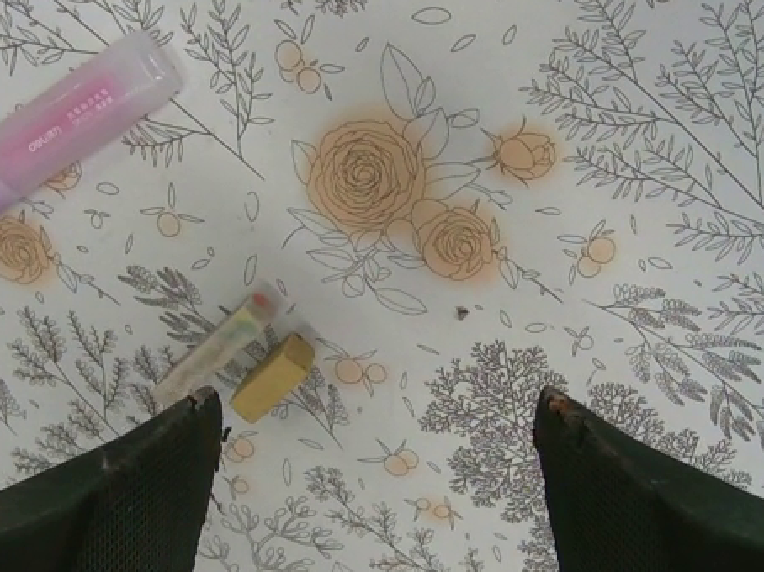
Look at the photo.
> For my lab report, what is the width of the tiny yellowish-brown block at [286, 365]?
About 15 mm.
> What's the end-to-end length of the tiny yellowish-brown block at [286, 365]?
About 38 mm.
